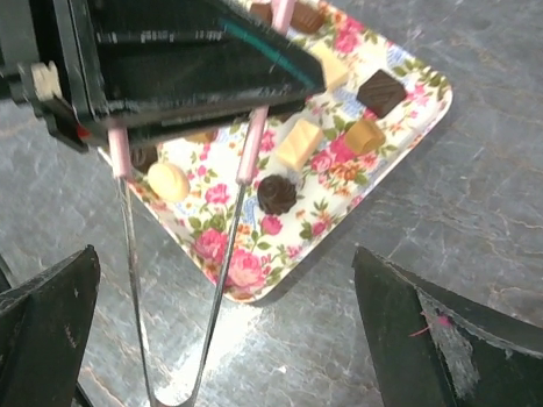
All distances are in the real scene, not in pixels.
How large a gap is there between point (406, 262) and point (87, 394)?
24.8 centimetres

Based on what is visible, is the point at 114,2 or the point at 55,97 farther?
the point at 114,2

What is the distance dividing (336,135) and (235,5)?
194 millimetres

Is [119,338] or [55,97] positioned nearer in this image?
[55,97]

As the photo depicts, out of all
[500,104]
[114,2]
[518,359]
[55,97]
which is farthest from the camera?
[500,104]

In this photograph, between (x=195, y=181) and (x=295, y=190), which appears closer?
(x=295, y=190)

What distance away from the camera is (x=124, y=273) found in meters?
0.35

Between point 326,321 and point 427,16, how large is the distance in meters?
0.24

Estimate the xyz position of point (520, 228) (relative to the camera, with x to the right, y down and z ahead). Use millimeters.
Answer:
(153, 15, 294)

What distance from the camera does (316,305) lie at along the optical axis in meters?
0.31

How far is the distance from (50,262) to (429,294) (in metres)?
0.35

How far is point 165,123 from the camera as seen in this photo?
178 mm

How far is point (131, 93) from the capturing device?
14.4 cm

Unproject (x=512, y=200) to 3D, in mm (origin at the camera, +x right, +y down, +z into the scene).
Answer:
(152, -2, 300)

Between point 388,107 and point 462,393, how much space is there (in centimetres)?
26.9

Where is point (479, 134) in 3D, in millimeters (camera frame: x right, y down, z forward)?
(140, -47, 318)

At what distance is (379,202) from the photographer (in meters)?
0.32

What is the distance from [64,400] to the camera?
11.5 centimetres

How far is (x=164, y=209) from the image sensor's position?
350 millimetres

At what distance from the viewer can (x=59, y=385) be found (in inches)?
4.39

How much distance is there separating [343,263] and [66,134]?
21.3 centimetres

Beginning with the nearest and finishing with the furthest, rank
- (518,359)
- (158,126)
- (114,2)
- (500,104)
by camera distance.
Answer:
(518,359)
(114,2)
(158,126)
(500,104)

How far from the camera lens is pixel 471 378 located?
0.08 meters
